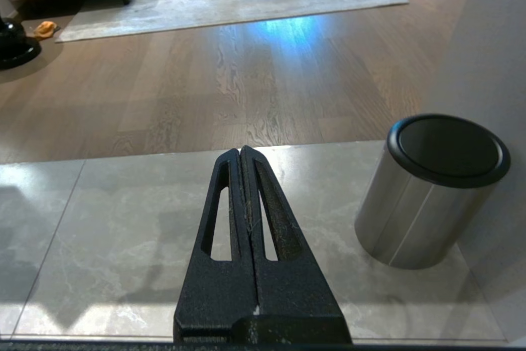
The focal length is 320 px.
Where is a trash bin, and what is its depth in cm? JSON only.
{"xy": [444, 164], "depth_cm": 58.5}
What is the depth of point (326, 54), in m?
1.39
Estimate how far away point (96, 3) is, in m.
2.07
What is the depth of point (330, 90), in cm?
122.5
